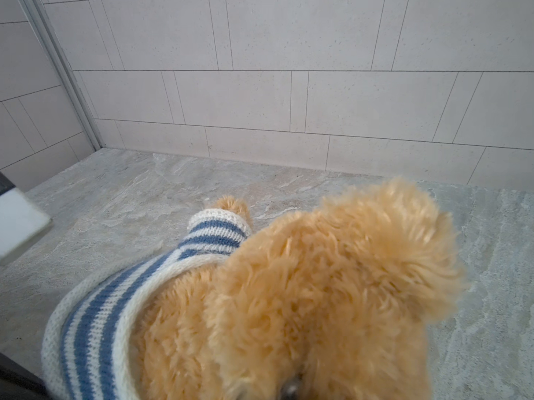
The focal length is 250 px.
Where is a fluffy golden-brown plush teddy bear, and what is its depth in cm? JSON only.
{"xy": [319, 303], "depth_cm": 8.4}
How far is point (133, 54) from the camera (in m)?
0.613
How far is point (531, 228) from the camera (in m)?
0.430
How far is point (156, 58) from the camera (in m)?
0.602
